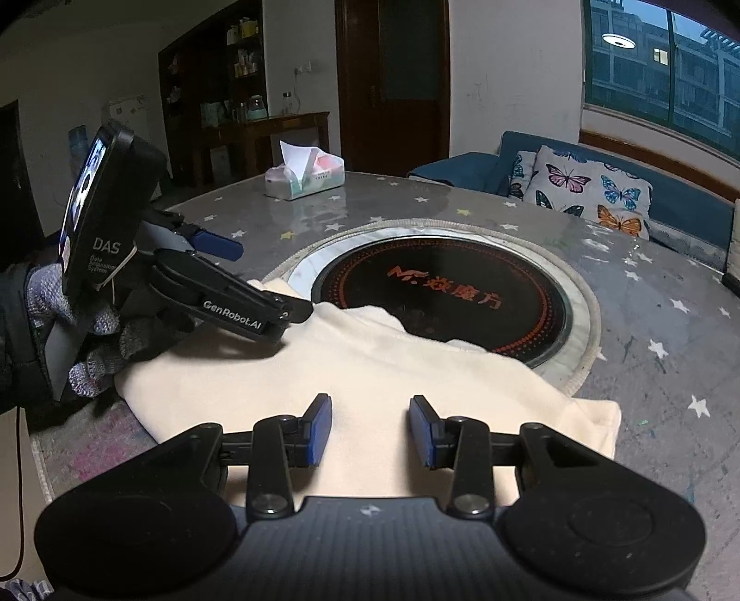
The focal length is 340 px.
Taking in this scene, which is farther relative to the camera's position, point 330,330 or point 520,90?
point 520,90

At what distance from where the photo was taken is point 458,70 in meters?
1.59

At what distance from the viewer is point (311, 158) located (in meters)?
0.54

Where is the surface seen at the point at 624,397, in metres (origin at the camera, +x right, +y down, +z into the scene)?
(0.173, 0.053, 0.182)

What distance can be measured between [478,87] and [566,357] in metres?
2.00

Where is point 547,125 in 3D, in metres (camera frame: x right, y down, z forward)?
(0.987, -1.072, 1.495)

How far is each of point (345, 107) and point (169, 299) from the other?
2.51 metres

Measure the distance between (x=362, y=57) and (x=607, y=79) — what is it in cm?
179.4

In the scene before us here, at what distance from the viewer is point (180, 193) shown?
346.6 centimetres

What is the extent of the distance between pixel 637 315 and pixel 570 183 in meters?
1.29

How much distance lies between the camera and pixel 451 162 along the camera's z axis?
4.624ft

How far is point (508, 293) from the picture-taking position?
11.75 inches

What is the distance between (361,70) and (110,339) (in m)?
2.62

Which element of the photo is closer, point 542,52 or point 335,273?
point 335,273

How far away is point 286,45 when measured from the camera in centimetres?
206.5

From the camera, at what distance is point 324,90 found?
2156 mm

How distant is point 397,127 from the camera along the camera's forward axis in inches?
86.66

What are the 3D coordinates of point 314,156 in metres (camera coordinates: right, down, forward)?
(-0.096, -0.284, 0.546)

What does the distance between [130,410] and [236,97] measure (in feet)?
11.73

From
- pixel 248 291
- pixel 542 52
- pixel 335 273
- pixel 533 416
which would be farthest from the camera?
pixel 542 52

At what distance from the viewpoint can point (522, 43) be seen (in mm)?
1290

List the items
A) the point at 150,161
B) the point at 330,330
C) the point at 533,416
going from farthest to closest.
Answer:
the point at 330,330 > the point at 533,416 > the point at 150,161

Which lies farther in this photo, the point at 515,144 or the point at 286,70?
the point at 286,70
